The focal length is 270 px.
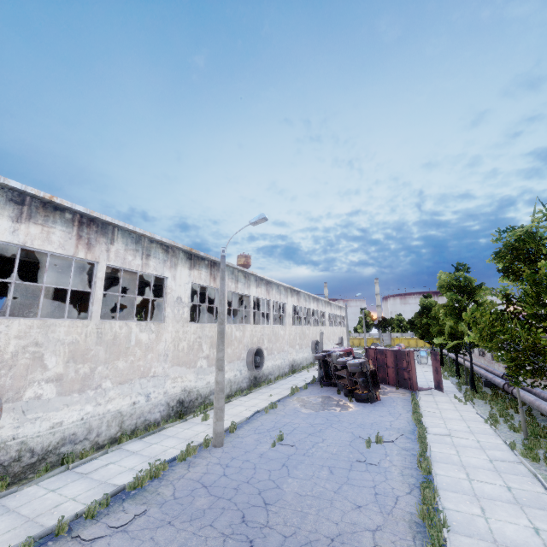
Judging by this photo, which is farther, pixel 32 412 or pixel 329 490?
pixel 32 412

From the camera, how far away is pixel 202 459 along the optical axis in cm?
1067

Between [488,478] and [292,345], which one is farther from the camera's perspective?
[292,345]

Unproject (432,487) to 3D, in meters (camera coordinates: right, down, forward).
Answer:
(4.82, 6.51, 8.32)

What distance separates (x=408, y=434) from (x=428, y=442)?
135 centimetres

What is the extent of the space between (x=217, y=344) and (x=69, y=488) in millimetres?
6625

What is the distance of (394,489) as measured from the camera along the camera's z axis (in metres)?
8.53

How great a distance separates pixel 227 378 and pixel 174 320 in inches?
275

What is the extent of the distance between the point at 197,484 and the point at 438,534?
6.90 metres

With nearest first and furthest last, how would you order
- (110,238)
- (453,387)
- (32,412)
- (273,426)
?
(32,412) → (110,238) → (273,426) → (453,387)

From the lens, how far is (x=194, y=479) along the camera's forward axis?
9.26m

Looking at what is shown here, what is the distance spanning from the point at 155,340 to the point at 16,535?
8.55 m

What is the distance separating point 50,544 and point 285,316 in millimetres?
26174

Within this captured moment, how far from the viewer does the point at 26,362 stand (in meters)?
9.70

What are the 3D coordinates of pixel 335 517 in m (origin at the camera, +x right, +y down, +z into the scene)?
(1.65, 6.50, 7.29)

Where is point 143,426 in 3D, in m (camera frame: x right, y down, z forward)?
(-6.50, 7.60, 13.63)

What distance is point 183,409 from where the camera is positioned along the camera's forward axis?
52.9ft

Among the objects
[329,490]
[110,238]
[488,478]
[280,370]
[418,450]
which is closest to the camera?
[329,490]

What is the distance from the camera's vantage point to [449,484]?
8.78m

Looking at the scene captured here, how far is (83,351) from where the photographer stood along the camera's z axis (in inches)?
451

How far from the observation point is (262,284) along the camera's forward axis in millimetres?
27062

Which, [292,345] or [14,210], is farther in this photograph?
[292,345]

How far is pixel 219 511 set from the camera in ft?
24.9
